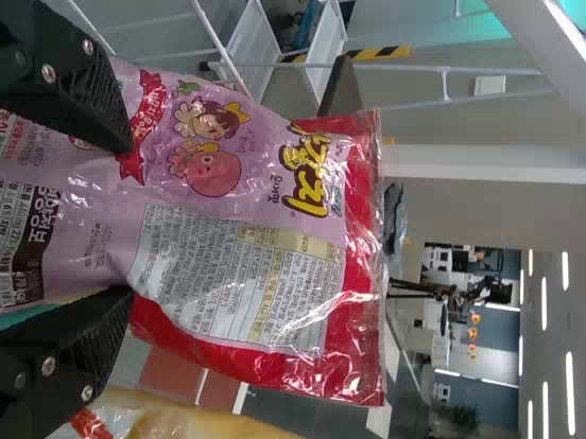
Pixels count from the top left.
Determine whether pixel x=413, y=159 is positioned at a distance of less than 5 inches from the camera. no
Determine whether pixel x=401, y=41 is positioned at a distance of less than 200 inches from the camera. yes
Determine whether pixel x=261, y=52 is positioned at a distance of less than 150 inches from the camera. yes
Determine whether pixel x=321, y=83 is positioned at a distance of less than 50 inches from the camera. no
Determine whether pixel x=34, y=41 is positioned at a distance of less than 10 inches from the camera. yes
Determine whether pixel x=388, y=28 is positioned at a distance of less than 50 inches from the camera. no
